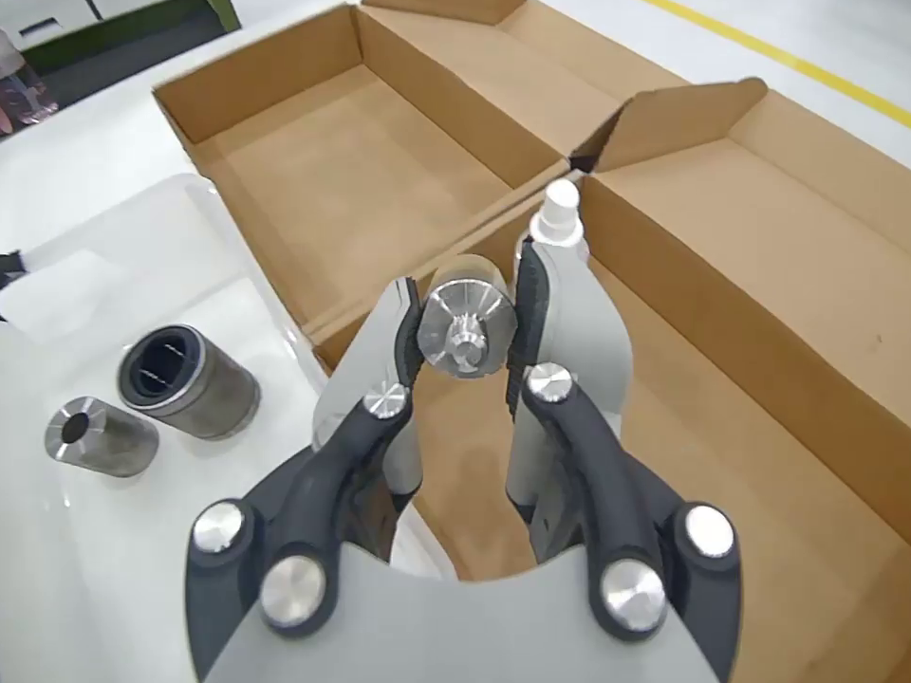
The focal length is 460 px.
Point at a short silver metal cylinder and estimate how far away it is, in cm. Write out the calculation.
Position in the image: (197, 383)
Opposite edges: (128, 352), (255, 411)
Span in the image = sqrt((255 - 128)^2 + (411 - 352)^2) = 140 px
Real span: about 8.1 cm
Depth = focal length * real span / span in the image = 460 * 8.1 / 140 = 26.6 cm
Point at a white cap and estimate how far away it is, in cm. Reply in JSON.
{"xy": [560, 210], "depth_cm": 20.7}
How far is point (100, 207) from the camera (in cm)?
42.0
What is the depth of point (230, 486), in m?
0.282
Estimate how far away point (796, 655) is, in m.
0.218
